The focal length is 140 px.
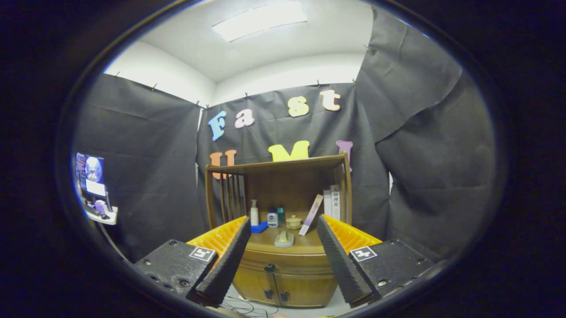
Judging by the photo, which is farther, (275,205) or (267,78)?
(267,78)

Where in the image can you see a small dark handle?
[270,267]

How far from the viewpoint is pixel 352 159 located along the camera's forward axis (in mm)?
1052

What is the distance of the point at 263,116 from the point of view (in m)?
1.340

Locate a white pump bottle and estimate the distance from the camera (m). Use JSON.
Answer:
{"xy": [254, 213], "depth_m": 0.764}

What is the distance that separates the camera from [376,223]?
825mm

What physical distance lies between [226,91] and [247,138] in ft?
5.993

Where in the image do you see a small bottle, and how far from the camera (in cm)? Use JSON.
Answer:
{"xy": [272, 218], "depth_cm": 73.8}

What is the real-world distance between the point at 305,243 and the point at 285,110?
126.1 cm

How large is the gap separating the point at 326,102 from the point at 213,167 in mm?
1179

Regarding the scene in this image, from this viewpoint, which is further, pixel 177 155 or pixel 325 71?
pixel 325 71

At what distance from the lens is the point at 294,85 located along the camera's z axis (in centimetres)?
143.1

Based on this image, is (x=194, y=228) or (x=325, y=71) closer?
(x=194, y=228)

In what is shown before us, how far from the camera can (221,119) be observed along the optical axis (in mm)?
1435

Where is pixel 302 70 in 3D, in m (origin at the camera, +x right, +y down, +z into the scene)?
(0.246, -1.647, 1.785)

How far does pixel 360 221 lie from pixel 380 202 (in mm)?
227

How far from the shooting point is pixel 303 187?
2.531 feet

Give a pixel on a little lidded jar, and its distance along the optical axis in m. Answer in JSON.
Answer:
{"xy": [293, 221], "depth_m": 0.670}

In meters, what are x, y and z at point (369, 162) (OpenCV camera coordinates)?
(0.638, 0.012, 0.971)

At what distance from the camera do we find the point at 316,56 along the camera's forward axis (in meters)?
1.790

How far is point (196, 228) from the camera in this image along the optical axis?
1.030 m

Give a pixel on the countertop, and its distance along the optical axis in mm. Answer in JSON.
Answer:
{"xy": [283, 247], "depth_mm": 460}
